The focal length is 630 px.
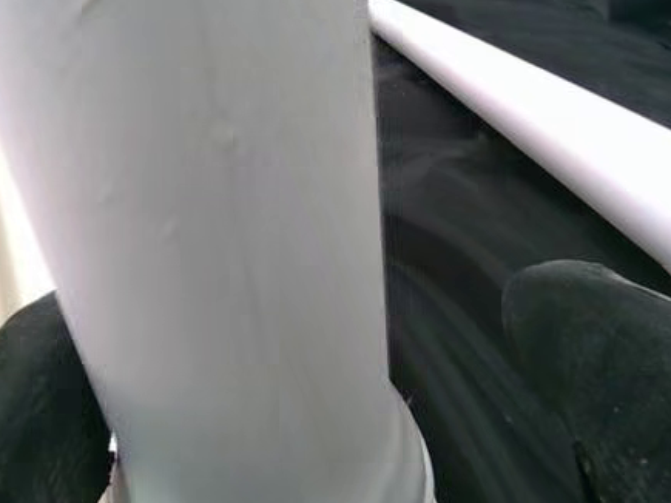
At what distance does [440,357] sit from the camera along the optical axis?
0.678 feet

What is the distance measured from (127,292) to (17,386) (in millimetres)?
16

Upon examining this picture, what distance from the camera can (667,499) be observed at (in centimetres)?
6.7

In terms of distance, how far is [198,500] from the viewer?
2.74 inches

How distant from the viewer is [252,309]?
59 mm

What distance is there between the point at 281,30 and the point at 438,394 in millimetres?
156

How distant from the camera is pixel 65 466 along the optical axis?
0.210 feet

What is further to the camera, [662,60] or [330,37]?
[662,60]

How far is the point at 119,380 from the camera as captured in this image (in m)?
0.064

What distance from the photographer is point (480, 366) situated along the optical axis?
7.89 inches

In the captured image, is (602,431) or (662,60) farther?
(662,60)

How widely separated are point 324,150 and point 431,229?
8.10 inches

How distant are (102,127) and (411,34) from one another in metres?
0.417

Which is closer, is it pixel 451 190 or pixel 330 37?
pixel 330 37

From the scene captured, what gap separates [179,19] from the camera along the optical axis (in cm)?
5.1

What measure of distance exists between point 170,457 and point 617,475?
5.0cm

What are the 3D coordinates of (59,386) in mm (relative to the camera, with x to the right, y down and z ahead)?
(-29, 14, 64)

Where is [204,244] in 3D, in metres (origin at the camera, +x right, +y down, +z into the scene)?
(-0.012, -0.001, 0.056)

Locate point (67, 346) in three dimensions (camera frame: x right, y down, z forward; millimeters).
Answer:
(-30, 10, 67)

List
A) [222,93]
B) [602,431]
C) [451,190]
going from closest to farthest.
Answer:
[222,93], [602,431], [451,190]

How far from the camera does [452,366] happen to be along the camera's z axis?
0.202 m

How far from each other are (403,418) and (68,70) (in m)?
0.062

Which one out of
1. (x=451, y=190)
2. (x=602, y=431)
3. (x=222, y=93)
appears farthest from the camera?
(x=451, y=190)
